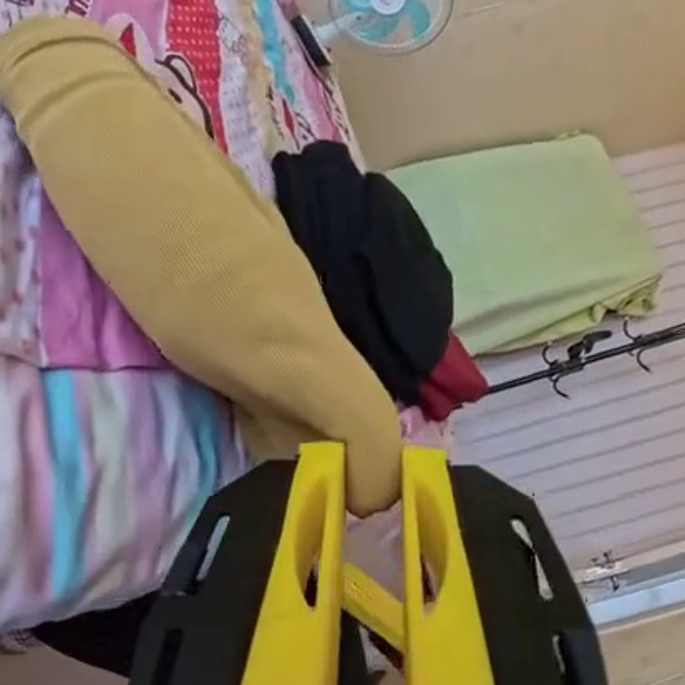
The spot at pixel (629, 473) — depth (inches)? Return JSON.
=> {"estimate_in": 95.6}
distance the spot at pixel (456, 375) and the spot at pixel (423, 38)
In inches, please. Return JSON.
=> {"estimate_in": 53.8}
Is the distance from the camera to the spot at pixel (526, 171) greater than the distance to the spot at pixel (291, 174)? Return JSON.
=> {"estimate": true}
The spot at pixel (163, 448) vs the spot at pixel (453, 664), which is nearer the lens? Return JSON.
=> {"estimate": "spot at pixel (453, 664)"}
